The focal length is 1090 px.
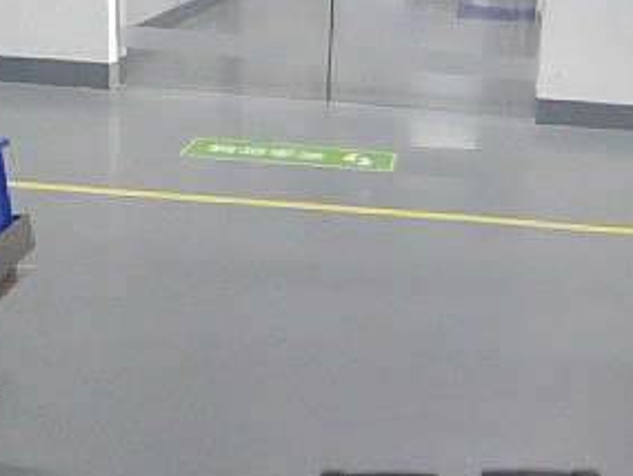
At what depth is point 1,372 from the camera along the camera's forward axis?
219.5cm

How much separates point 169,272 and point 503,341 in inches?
33.66

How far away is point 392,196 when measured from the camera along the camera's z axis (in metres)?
3.405

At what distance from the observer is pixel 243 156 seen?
12.351ft

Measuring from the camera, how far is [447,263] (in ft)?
9.348

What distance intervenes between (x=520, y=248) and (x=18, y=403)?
1.460 meters

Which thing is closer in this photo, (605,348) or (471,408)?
(471,408)

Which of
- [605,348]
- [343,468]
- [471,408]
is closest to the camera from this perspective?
[343,468]

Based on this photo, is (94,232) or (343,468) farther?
(94,232)

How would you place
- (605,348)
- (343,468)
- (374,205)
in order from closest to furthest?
(343,468) < (605,348) < (374,205)

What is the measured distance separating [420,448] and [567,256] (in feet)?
3.800

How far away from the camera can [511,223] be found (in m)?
3.204

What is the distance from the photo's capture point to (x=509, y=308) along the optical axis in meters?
2.575

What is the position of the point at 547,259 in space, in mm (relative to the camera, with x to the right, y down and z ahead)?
(631, 58, 2913)

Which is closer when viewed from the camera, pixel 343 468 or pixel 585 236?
pixel 343 468

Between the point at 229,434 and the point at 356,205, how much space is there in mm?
1411

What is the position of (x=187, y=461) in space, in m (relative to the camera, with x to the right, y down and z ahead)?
(-0.214, 0.379, 1.888)

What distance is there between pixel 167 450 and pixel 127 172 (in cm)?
173.6

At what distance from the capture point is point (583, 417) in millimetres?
2068

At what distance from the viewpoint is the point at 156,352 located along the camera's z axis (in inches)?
90.42

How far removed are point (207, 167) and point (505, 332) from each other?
149.4cm

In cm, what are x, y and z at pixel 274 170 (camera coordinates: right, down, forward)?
(-13.4, -22.5, 362.8)

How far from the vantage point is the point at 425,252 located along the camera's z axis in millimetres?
2919
